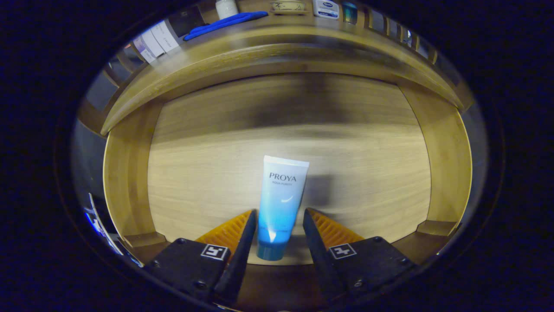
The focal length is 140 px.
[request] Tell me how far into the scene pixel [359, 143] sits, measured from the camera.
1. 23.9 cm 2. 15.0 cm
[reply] 2
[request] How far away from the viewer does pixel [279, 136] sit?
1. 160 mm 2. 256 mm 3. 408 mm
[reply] 1
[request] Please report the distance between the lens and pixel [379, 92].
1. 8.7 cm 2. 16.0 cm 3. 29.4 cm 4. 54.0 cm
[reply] 2
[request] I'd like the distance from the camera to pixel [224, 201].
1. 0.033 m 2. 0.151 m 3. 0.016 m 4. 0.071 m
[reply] 2
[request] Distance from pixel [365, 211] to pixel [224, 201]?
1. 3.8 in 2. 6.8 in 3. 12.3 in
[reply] 2
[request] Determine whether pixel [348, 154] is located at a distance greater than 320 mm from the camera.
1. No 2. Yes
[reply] 1
